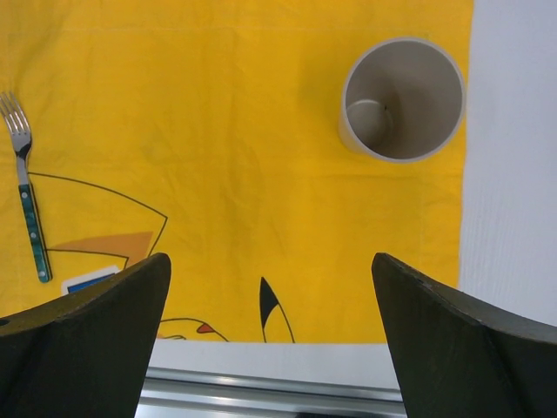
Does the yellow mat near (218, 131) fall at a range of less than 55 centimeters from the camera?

Yes

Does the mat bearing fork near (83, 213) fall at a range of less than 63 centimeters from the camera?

Yes

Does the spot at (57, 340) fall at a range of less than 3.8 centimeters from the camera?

No

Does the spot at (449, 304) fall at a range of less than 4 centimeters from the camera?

No

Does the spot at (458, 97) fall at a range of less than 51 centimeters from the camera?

Yes

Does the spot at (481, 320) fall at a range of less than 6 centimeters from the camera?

No

